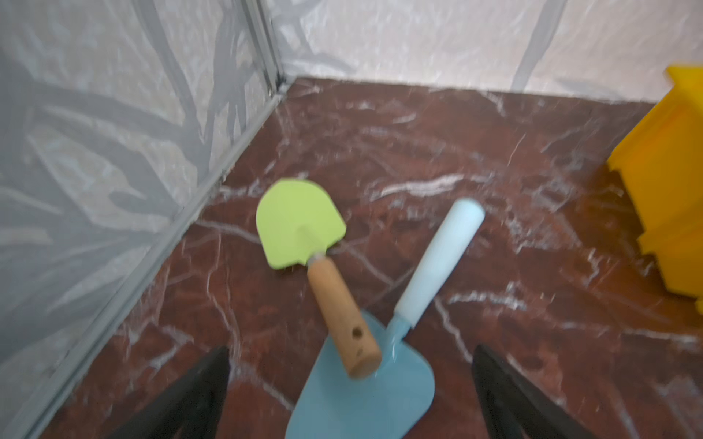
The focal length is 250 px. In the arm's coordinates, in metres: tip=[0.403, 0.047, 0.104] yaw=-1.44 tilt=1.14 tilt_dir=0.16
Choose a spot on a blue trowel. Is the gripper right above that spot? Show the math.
Blue trowel: pixel (365, 399)
Spot straight below the gripper: (356, 378)
Error right in the image: about 0.005 m
Error up in the image: about -0.008 m
Image right, in the arm's axes = (cos(yaw), sin(yaw)) = (cos(-1.44), sin(-1.44)) = (0.130, -0.991)
Image up, in the arm's axes = (-sin(yaw), cos(yaw)) = (0.991, 0.130)
Move = error right * image right + error up * image up = 0.005 * (0.130, -0.991) + (-0.008) * (0.991, 0.130) = (-0.007, -0.006) m
Target = tip + move = (0.403, 0.047) + (-0.007, -0.006) = (0.396, 0.041) m
Distance to move = sqrt((-0.007)^2 + (-0.006)^2) = 0.009 m
Lined up (within 0.02 m)? 0.009 < 0.02, so yes
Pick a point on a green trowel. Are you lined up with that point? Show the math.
Green trowel: pixel (300, 222)
Spot straight below the gripper: (356, 378)
Error right in the image: about -0.050 m
Error up in the image: about 0.120 m
Image right, in the arm's axes = (cos(yaw), sin(yaw)) = (cos(-1.44), sin(-1.44)) = (0.130, -0.991)
Image up, in the arm's axes = (-sin(yaw), cos(yaw)) = (0.991, 0.130)
Move = error right * image right + error up * image up = -0.050 * (0.130, -0.991) + 0.120 * (0.991, 0.130) = (0.112, 0.065) m
Target = tip + move = (0.403, 0.047) + (0.112, 0.065) = (0.515, 0.112) m
Distance to move = sqrt(0.112^2 + 0.065^2) = 0.129 m
Lined up (within 0.02 m)? 0.129 >= 0.02, so no
